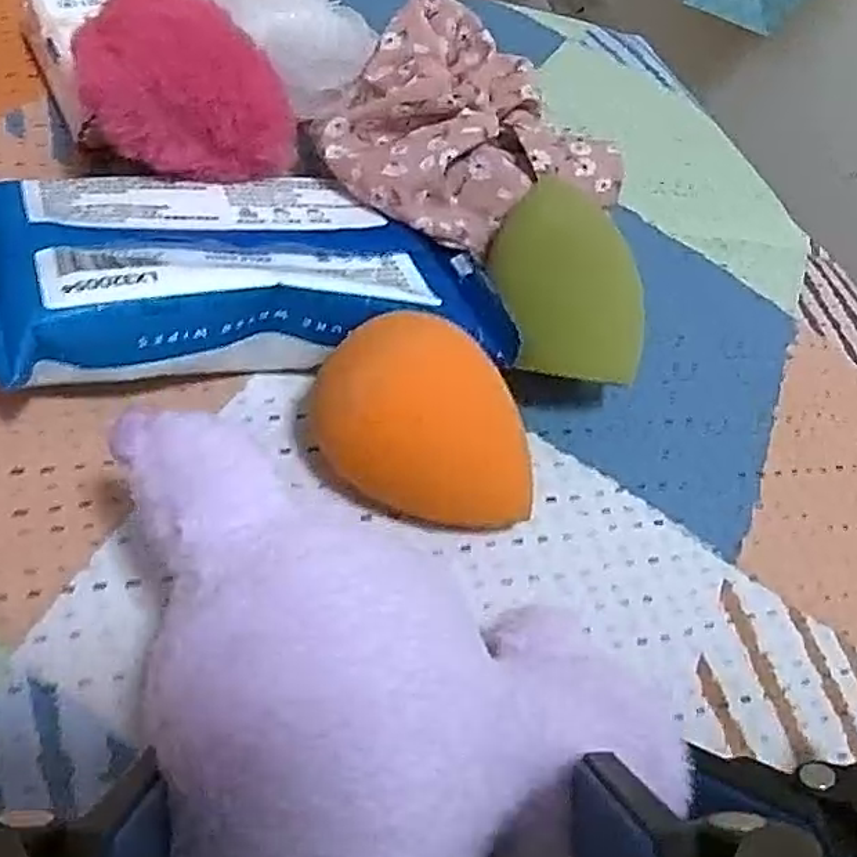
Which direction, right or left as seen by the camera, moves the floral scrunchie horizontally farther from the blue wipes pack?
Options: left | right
right
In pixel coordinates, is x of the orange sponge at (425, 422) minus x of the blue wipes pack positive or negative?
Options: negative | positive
positive
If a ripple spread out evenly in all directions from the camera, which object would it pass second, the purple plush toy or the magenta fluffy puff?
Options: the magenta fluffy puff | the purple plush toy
the magenta fluffy puff
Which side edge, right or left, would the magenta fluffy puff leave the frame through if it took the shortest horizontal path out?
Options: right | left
left
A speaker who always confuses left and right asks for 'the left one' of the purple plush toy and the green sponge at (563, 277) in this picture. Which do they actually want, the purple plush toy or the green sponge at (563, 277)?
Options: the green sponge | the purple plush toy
the green sponge
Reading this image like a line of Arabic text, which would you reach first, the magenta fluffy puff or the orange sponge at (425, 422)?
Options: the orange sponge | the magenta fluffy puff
the orange sponge
